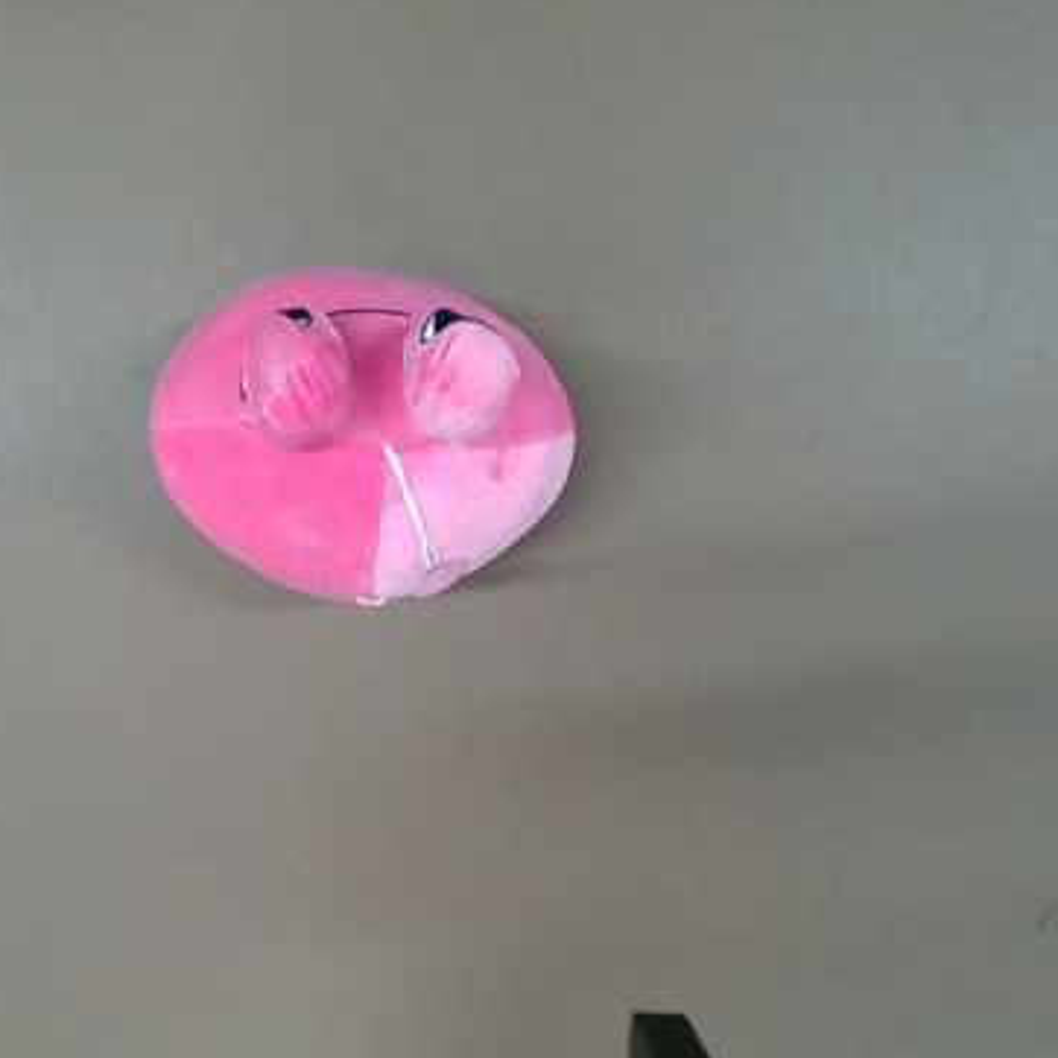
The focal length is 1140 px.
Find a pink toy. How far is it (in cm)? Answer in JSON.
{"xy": [360, 428], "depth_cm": 44.8}
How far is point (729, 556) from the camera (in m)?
0.595
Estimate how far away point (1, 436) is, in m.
0.595
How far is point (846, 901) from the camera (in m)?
0.627
